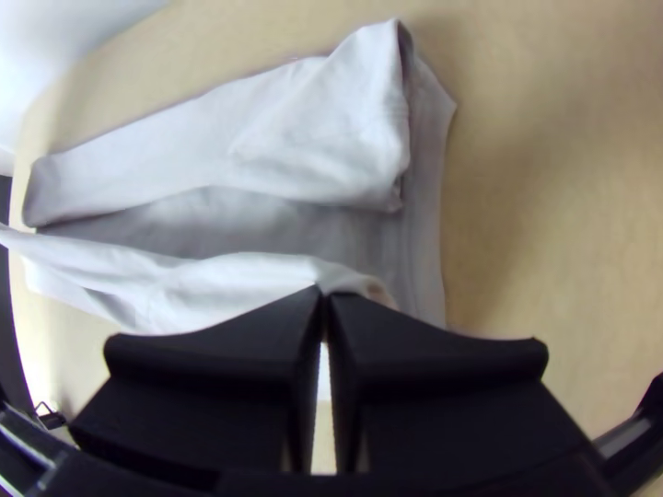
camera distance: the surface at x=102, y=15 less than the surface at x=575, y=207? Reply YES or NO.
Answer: NO
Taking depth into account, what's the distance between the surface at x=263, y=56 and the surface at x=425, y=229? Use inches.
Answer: 7.4 inches
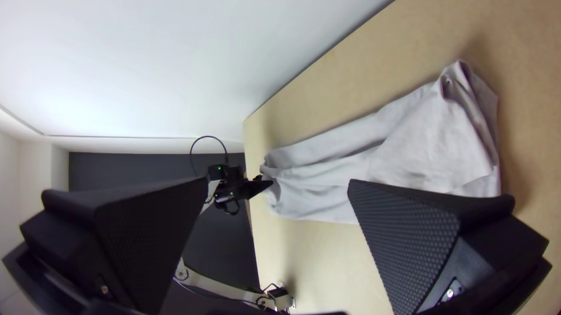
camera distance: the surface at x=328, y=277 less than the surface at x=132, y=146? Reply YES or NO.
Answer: YES
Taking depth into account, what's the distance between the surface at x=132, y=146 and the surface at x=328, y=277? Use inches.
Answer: 51.5 inches
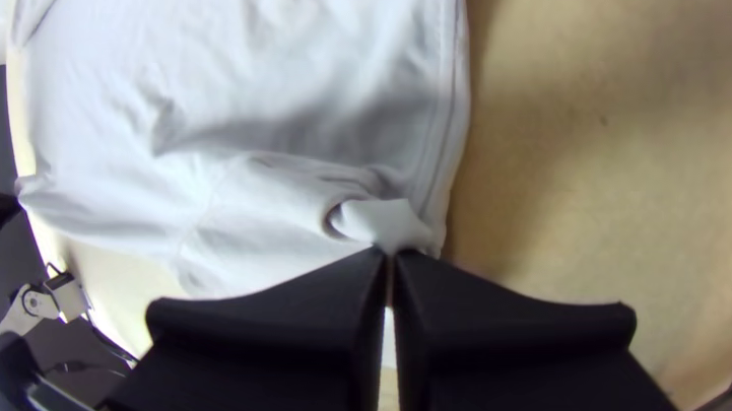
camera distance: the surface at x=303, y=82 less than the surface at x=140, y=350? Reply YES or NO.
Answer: YES
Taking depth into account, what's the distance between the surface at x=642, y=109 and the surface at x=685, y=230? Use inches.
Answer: 2.6 inches
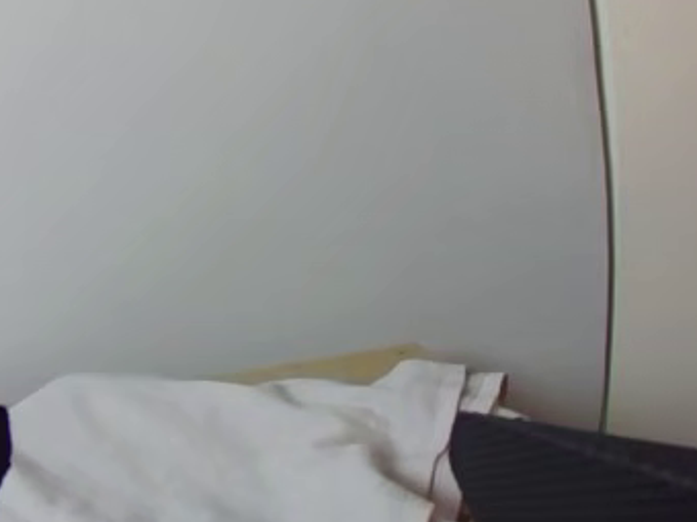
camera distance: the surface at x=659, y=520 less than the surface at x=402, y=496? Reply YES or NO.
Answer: YES
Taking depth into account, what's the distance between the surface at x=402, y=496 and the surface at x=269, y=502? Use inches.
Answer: 2.7 inches
